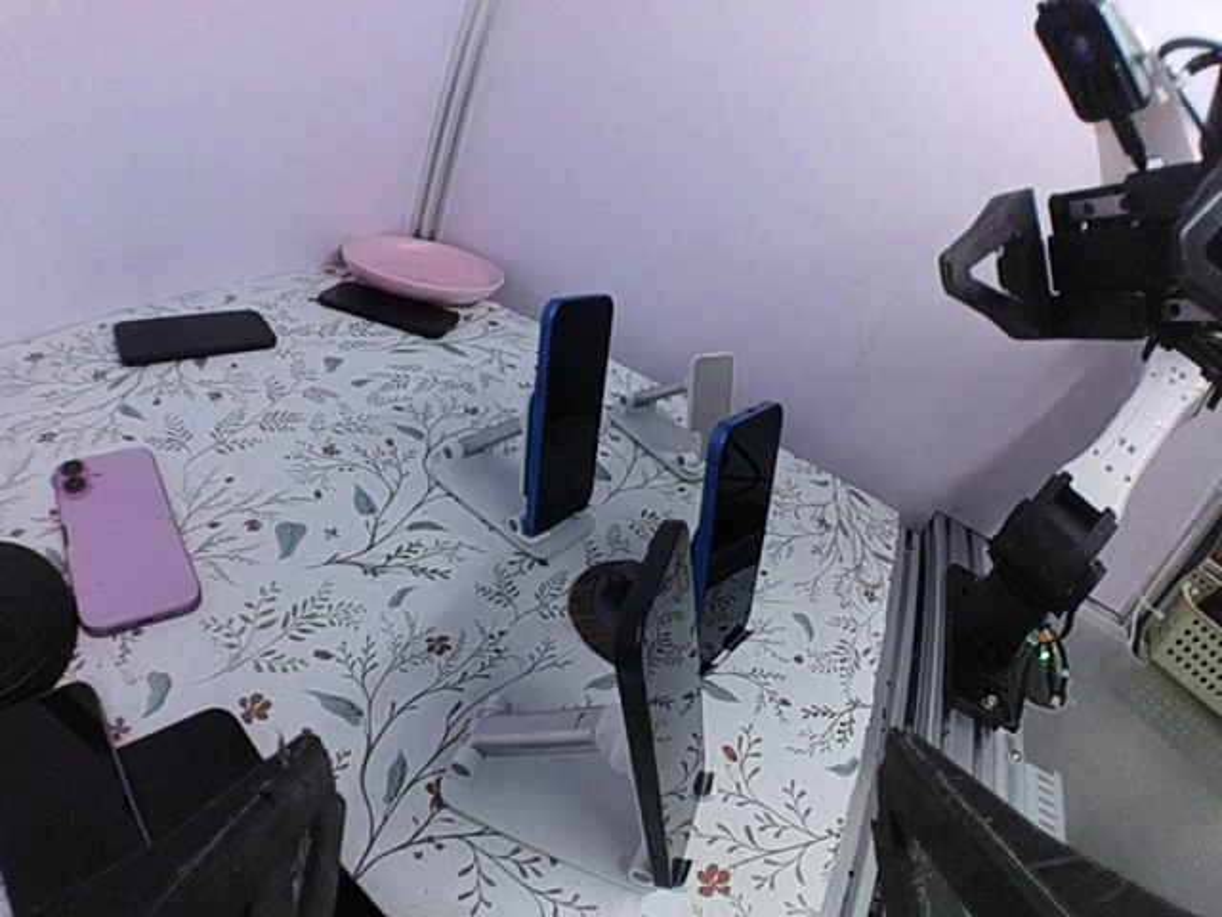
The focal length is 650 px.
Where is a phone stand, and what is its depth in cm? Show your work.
Position in the image: (676, 444)
Edge pixels: (649, 450), (727, 353)
Span in pixels = sqrt((727 - 649)^2 + (450 - 353)^2) = 124 px
Real span: about 11.1 cm
Distance from the camera = focal length * real span / span in pixels = 650 * 11.1 / 124 = 58.2 cm
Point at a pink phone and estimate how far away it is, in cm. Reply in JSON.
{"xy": [128, 564], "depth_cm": 28.3}
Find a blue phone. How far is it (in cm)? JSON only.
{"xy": [745, 444], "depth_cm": 30.7}
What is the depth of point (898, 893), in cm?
7.8
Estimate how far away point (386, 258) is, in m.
0.733
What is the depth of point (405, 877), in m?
0.217
